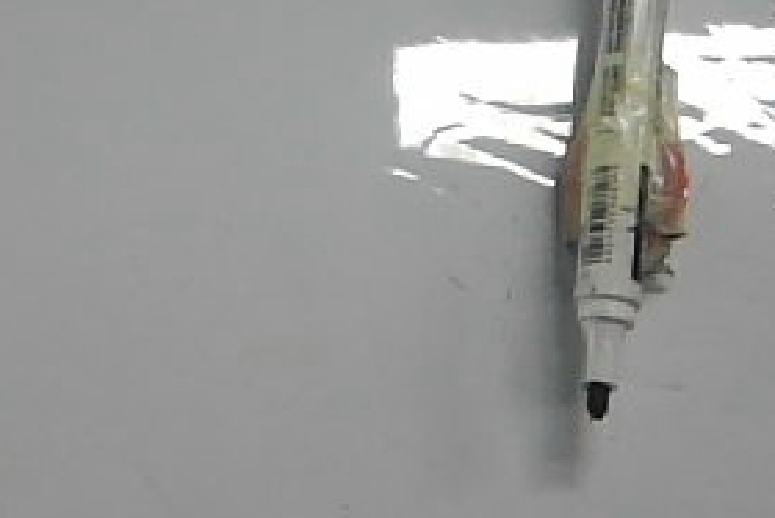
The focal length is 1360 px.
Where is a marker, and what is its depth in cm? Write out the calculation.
Pixel: (624, 162)
Edge pixels: (574, 144), (679, 144)
Apparent size = 679 - 574 = 105 px
Real size ≈ 2.5 cm
Distance = focal length * real size / apparent size = 1360 * 2.5 / 105 = 32.4 cm
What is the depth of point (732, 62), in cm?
34.2
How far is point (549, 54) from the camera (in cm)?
34.3
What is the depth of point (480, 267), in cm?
32.4
